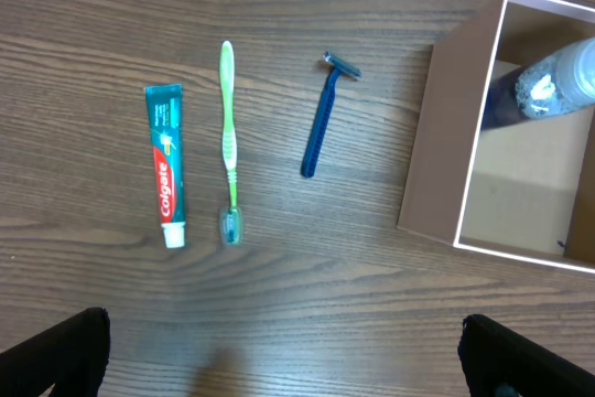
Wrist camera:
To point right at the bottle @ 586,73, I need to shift nineteen centimetres to the right and four centimetres up.
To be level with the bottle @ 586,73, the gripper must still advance seventeen centimetres.
